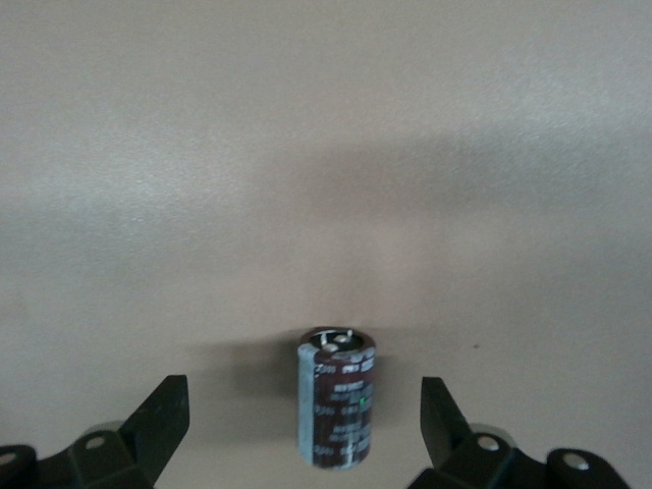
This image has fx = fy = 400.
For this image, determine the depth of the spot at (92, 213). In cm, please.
~16.0cm
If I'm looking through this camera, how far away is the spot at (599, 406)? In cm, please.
~17.2cm
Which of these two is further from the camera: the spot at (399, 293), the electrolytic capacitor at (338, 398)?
the spot at (399, 293)
